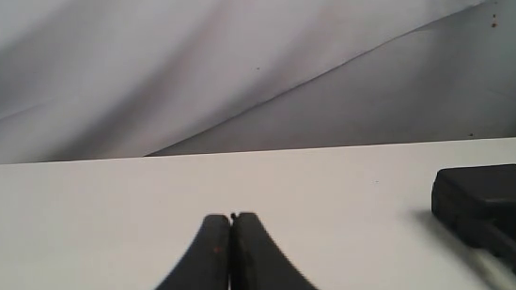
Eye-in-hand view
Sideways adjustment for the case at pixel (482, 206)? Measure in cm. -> right 25.3
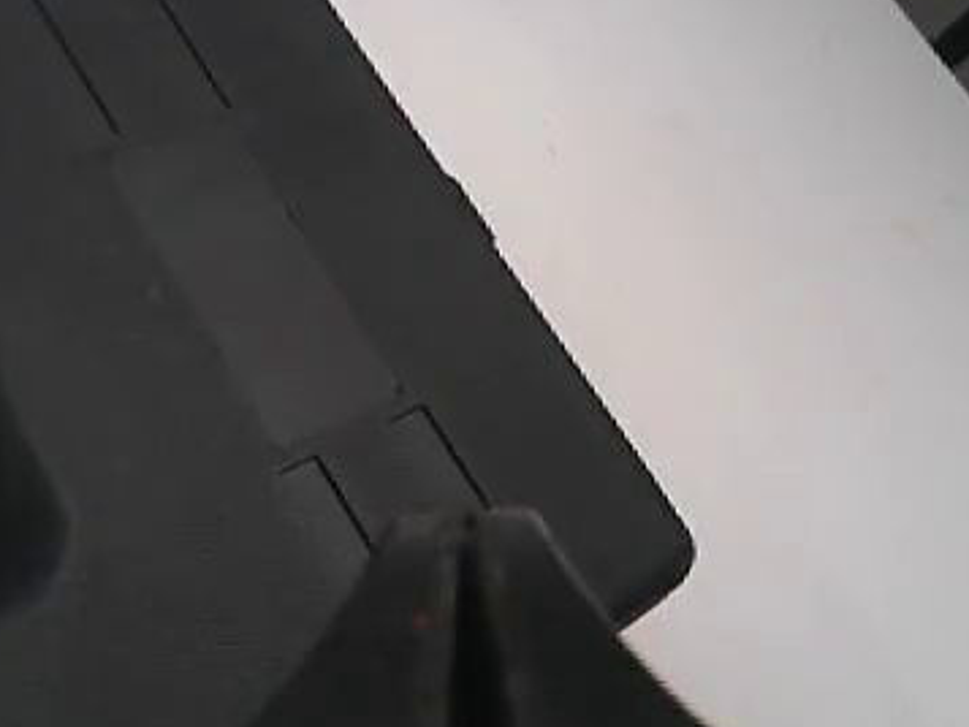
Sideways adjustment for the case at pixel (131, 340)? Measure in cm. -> left 8.3
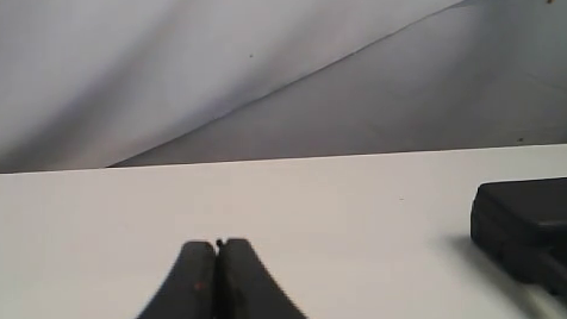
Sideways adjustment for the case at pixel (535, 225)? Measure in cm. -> right 25.3
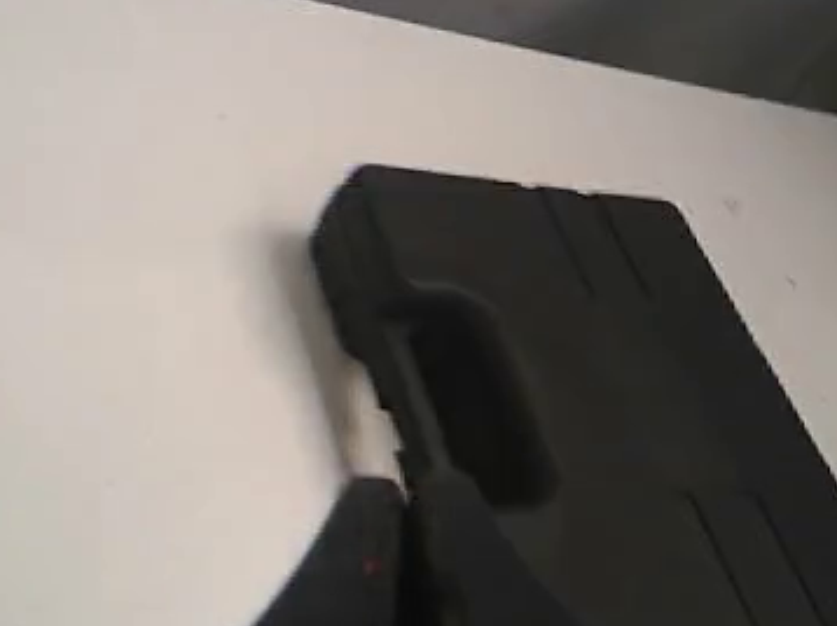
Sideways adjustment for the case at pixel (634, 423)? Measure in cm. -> right 10.4
